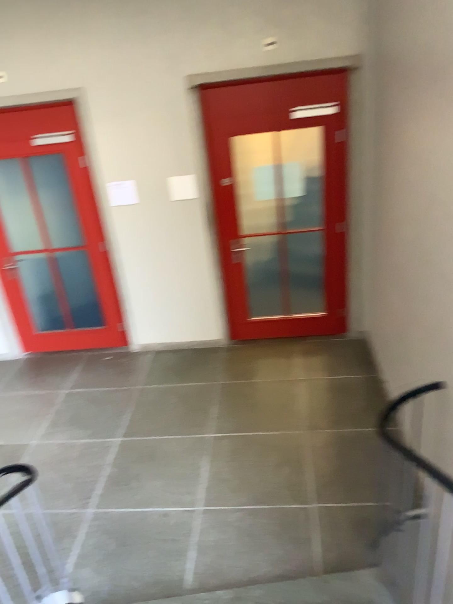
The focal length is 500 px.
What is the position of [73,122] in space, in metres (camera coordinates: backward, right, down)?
(-4.24, -1.31, -1.50)

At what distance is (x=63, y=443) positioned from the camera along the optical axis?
390 centimetres

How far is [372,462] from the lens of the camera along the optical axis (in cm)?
338

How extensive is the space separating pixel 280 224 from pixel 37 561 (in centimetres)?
317

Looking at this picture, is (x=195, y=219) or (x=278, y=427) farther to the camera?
(x=195, y=219)

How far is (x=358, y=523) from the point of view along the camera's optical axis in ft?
9.72

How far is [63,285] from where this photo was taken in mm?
4883

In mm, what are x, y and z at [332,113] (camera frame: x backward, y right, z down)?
(-4043, 850, -1509)

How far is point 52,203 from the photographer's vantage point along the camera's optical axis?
15.0 feet

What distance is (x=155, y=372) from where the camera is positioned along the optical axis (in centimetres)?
467

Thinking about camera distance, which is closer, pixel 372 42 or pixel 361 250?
pixel 372 42

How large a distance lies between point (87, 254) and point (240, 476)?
2.53 metres

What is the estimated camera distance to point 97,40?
3887mm

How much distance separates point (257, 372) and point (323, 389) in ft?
2.08

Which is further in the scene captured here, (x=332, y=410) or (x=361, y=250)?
(x=361, y=250)

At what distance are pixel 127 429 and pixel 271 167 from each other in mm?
2487

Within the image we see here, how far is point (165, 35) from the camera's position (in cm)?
384

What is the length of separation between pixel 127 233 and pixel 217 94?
144 centimetres

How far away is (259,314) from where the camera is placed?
4.94 metres

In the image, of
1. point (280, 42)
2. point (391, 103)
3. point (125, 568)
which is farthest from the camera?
point (280, 42)

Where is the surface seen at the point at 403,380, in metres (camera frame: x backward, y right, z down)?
(-3.38, 1.19, 0.54)

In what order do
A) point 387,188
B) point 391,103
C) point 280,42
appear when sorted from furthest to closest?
point 280,42, point 387,188, point 391,103

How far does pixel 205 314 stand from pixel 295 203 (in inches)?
53.9
